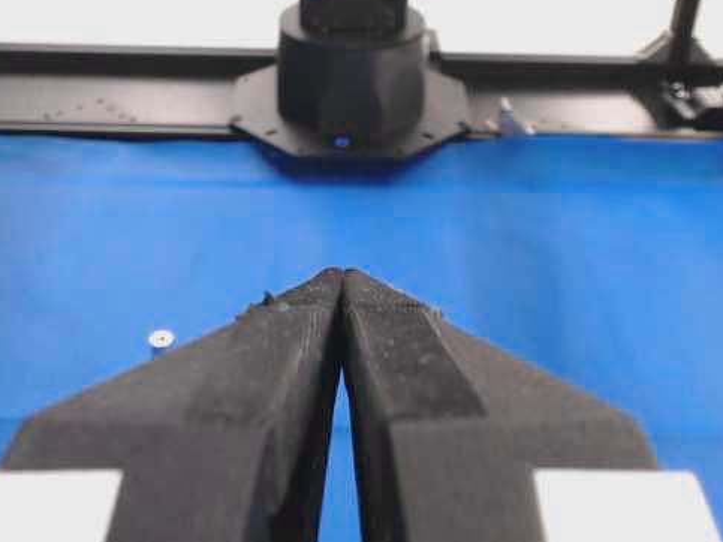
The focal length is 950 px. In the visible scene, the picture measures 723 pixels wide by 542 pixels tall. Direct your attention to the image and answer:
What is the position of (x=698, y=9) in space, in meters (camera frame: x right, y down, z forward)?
(0.310, -0.240, 0.881)

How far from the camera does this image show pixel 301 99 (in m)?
0.733

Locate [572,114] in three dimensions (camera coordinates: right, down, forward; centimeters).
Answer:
(18.2, -13.5, 82.6)

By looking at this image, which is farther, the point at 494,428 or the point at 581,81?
the point at 581,81

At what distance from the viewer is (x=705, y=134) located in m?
0.779

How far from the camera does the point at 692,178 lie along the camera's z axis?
753 millimetres

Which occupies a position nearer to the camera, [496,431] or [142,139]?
[496,431]

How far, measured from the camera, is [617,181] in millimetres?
738

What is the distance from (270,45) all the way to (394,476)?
0.904 m

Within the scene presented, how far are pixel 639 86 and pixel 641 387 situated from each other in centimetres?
41.9

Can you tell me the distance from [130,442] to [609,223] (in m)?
0.659

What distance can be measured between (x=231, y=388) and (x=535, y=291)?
55.6cm

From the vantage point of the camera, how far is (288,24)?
715 millimetres

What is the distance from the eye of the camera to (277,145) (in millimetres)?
721

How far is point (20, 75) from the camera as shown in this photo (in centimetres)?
83.7

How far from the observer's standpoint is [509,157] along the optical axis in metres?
0.748

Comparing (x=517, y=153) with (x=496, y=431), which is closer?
(x=496, y=431)

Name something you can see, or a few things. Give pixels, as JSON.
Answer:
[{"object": "shaft", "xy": [160, 340]}]
